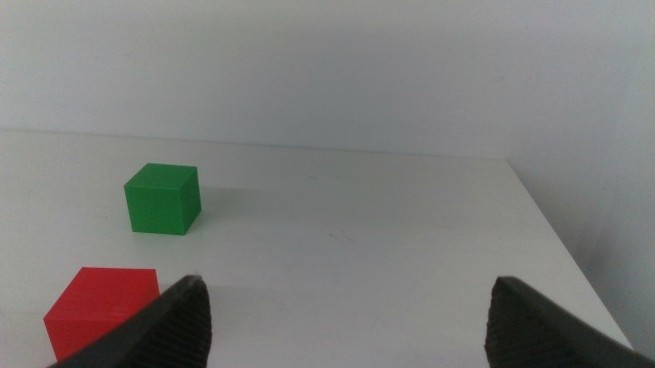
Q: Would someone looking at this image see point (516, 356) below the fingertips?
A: Yes.
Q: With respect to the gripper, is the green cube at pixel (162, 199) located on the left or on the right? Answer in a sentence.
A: In this image, the green cube at pixel (162, 199) sits on the gripper's left.
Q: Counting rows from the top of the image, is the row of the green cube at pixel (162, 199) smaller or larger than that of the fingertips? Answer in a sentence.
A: The row number is smaller for the green cube at pixel (162, 199).
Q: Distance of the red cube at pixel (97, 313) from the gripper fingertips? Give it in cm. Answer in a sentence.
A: Measured at the fingertips, my distance to the red cube at pixel (97, 313) is 20.8 centimetres.
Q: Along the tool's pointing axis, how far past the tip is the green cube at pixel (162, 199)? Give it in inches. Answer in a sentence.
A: The forward distance from the fingertips along the gripper's pointing direction to the green cube at pixel (162, 199) is 11.5 inches.
